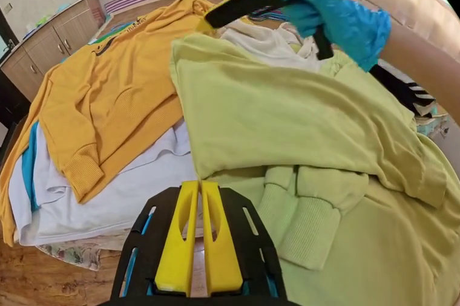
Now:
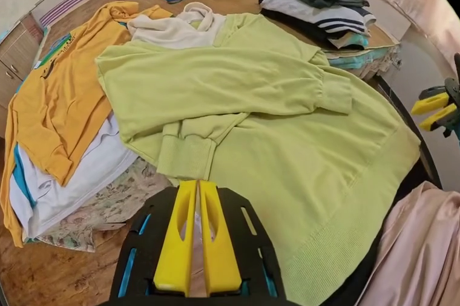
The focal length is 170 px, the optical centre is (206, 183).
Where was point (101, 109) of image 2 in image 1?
[165, 112]
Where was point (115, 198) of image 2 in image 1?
hidden
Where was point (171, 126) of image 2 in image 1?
[281, 171]
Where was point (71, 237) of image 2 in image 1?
[75, 251]
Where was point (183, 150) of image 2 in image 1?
[298, 216]
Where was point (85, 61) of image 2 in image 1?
[153, 46]
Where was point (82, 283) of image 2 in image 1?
[71, 288]
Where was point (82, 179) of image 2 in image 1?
[112, 204]
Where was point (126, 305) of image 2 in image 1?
on the gripper
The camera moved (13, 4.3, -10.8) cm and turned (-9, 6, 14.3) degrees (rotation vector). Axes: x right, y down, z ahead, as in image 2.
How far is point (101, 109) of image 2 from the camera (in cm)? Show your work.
In image 1: (165, 112)
Lens distortion: too large to triangulate
Depth ≈ 34.9 cm
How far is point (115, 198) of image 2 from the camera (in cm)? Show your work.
In image 1: hidden, so can't triangulate
Depth ≈ 45.9 cm
